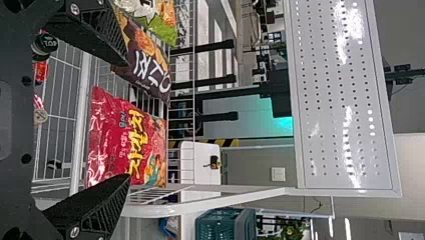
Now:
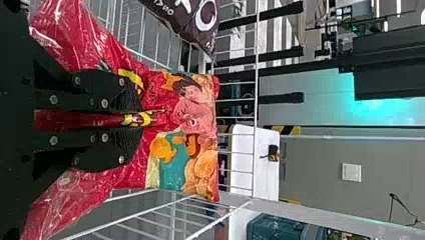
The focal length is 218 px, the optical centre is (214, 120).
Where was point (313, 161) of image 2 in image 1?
[249, 167]
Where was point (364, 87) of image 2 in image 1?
[278, 108]
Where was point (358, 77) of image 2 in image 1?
[273, 101]
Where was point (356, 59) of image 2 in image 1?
[271, 88]
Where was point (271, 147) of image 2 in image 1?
[212, 157]
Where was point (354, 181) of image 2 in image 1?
[280, 181]
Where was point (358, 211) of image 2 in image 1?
[283, 204]
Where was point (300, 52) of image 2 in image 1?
[233, 79]
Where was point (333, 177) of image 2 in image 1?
[265, 179]
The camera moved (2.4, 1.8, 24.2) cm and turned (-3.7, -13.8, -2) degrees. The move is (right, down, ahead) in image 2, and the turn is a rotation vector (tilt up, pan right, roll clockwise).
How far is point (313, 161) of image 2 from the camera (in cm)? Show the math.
Same point in image 1: (249, 167)
Lens distortion: small
Corrected for the turn = (249, 167) rotated by (3.7, 13.8, 2) degrees = (304, 157)
Parallax in x = 304 - 313 = -9 px, too small to triangulate
Depth ~ 165.9 cm
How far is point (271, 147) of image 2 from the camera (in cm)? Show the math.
Same point in image 1: (212, 157)
Lens distortion: small
Corrected for the turn = (212, 157) rotated by (3.7, 13.8, 2) degrees = (264, 144)
Parallax in x = 264 - 271 = -7 px, too small to triangulate
Depth ~ 104.8 cm
